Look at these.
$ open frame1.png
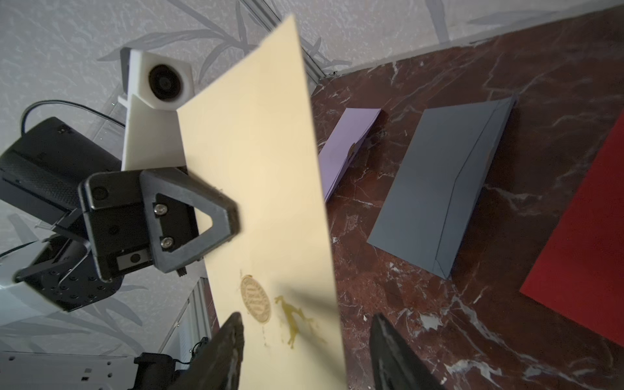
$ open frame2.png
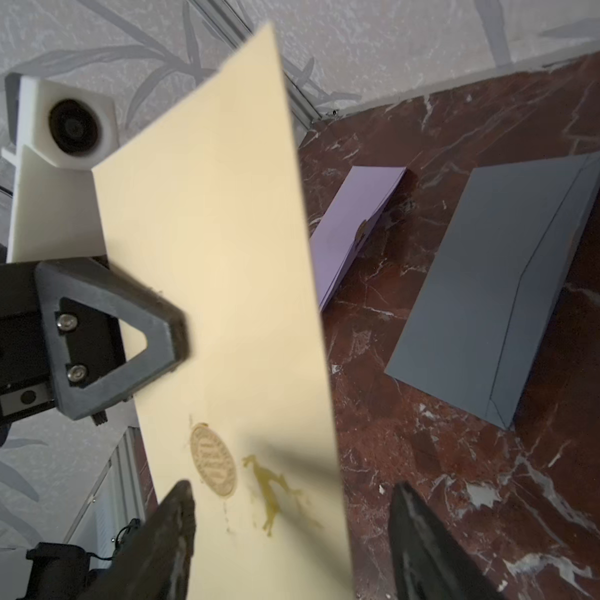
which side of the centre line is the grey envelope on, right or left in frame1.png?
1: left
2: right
2
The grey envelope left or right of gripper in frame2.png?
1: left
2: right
2
